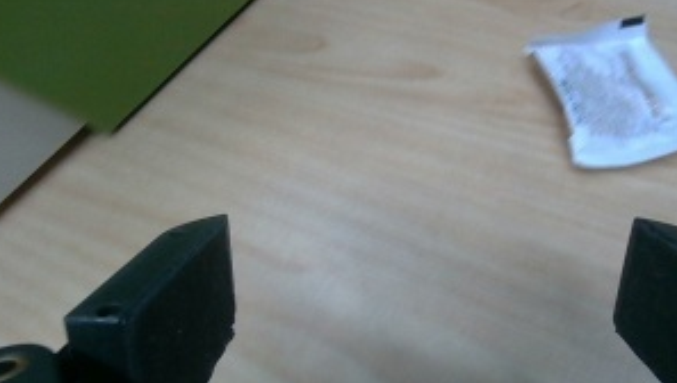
Tell me how far into the scene the point at (545, 108) sits, measured from the camera. Roughly is fine. Tell me briefly.
Answer:
Around 17 centimetres.
What depth does the camera see the point at (662, 176) at? Roughly is fine. Answer in a sentence.
Answer:
The depth is 15 centimetres.
Given the point at (299, 53) and the point at (62, 270), return the one farther from the camera. Answer in a sentence.
Answer:
That's the point at (299, 53).
what is distance of the point at (87, 69) to the camera
Roughly is fine. Answer in a sentence.
Answer:
It's 17 centimetres away.
dist the point at (87, 69) to the point at (609, 375)? Roughly is fine. Tell me briefly.
Answer:
Roughly 18 centimetres in a straight line.
Work out how far the point at (609, 375) is from the camera's viewpoint. Roughly is fine. Tell me briefly.
Answer:
Approximately 11 centimetres.
